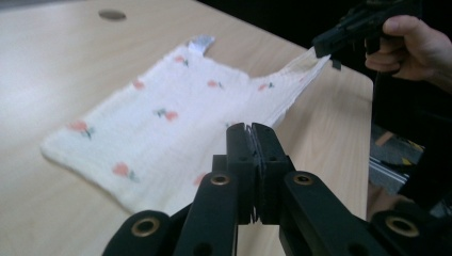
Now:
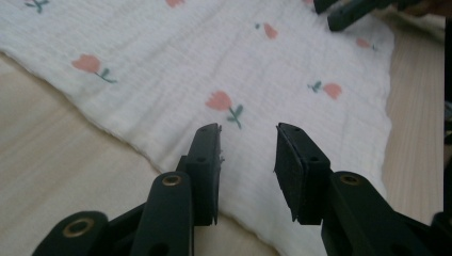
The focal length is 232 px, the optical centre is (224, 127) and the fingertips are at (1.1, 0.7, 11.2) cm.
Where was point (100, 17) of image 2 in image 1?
[126, 135]
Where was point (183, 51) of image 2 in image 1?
[179, 153]
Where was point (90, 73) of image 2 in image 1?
[123, 176]
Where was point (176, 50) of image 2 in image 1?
[174, 153]
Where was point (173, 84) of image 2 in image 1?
[174, 178]
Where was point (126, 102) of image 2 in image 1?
[147, 194]
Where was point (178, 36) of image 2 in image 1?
[175, 143]
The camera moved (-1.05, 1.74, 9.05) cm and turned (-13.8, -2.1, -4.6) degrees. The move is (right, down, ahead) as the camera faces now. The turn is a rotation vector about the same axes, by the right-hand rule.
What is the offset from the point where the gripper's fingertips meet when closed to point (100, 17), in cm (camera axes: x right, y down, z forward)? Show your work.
In image 1: (126, 135)
Lens distortion: small
Corrected for the turn = (126, 135) rotated by (13.8, 2.1, 4.6) degrees = (136, 71)
Parallax in y = 71 - 17 = 54 px
Pixels from centre = 71 - 127 = -56 px
Depth = (focal length × move down - pixels from centre × move ahead) / parallax = (232 × 1.74 - (-56) × 9.05) / 54 = (403.68 - (-506.8)) / 54 = 910.48 / 54 = 16.9 cm
Right of the camera ≈ -9.2 cm
Down from the camera ≈ -8.1 cm
From the fingertips = (right, down, depth) - fingertips = (-9.2, -8.1, 16.9) - (1.1, 0.7, 11.2) = (-10.3, -8.8, 5.7) cm
If I closed now, would that point be between the fingertips? no
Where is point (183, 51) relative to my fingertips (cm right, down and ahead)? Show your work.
In image 1: (179, 153)
Lens distortion: small
Corrected for the turn = (179, 153) rotated by (13.8, 2.1, 4.6) degrees = (188, 94)
Parallax in y = 94 - 51 = 43 px
Pixels from centre = 94 - 127 = -33 px
Depth = (focal length × move down - pixels from centre × move ahead) / parallax = (232 × 1.74 - (-33) × 9.05) / 43 = (403.68 - (-298.65)) / 43 = 702.33 / 43 = 16.3 cm
Right of the camera = (x - centre x) × depth / focal length = (183 - 224) × 16.3 / 232 = -2.9 cm
Down from the camera = (y - centre y) × depth / focal length = (51 - 127) × 16.3 / 232 = -5.3 cm
From the fingertips = (right, down, depth) - fingertips = (-2.9, -5.3, 16.3) - (1.1, 0.7, 11.2) = (-4.0, -6.0, 5.1) cm
If I closed now, would that point be between the fingertips? no
